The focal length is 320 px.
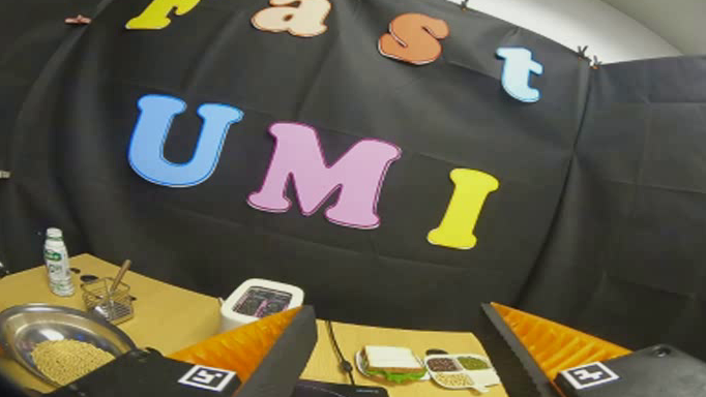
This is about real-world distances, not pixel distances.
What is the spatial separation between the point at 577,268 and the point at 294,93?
1.16 metres

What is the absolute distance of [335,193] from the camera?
0.91 m

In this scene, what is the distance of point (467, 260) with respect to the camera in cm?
94.8

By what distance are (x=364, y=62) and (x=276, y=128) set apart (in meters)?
0.35

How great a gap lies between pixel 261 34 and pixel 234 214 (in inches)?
25.71

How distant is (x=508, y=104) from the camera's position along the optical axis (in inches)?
36.01

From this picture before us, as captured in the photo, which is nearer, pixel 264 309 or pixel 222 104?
pixel 264 309

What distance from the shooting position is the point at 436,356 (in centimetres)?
66.4

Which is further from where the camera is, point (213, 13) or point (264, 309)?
point (213, 13)

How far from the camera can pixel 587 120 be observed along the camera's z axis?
35.81 inches

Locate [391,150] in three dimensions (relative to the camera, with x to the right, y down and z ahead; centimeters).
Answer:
(11.0, -15.8, 89.5)

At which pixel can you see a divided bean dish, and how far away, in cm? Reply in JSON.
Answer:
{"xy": [461, 368], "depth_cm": 60.3}

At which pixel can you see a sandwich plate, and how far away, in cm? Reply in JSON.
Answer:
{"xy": [392, 363], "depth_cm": 56.7}

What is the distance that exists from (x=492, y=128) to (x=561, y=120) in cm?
32.1

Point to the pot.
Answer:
(33,327)

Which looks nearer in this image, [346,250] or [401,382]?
[401,382]

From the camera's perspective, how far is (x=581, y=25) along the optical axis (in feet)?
2.98

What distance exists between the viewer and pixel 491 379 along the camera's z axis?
21.23 inches

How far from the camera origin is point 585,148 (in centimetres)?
90.9

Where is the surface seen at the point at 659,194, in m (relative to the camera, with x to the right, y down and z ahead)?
(0.960, -0.018, 0.608)
